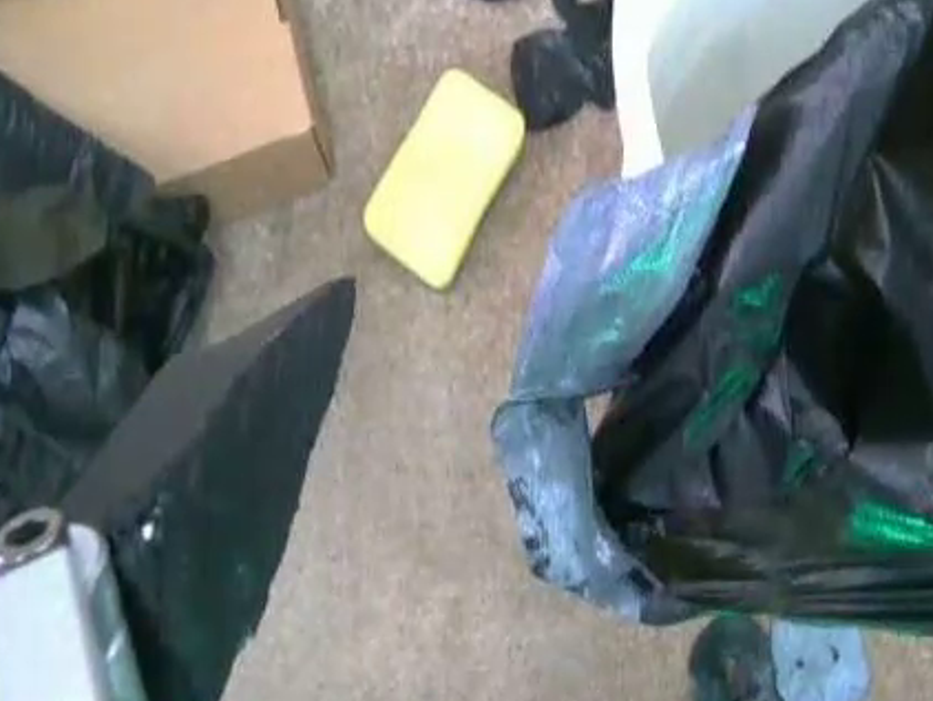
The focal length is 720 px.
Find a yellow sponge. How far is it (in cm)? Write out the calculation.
Position in the image: (438, 184)
Edges: (397, 150), (489, 203)
Apparent size = √((489 - 397)² + (203 - 150)²) = 106 px
Physical size ≈ 7.0 cm
Depth = focal length × physical size / apparent size = 720 × 7.0 / 106 = 47.5 cm
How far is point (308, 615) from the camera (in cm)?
43.9
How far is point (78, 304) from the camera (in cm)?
38.9
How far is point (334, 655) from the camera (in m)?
0.435
